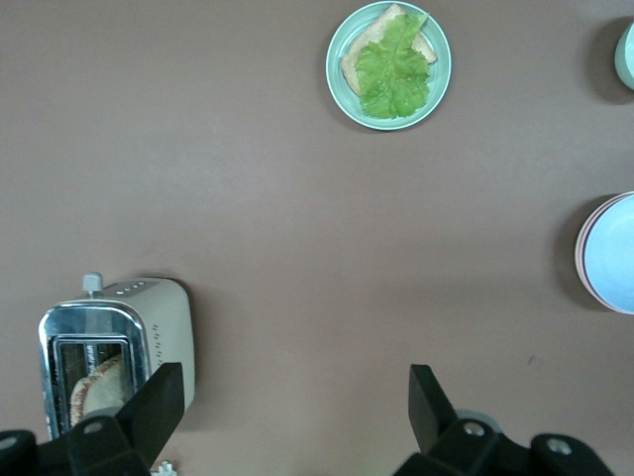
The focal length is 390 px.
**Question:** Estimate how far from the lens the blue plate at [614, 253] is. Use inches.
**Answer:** Around 25.1 inches.

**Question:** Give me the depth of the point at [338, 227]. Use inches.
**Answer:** Roughly 26.2 inches from the viewpoint.

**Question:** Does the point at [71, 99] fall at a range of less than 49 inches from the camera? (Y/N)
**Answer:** Y

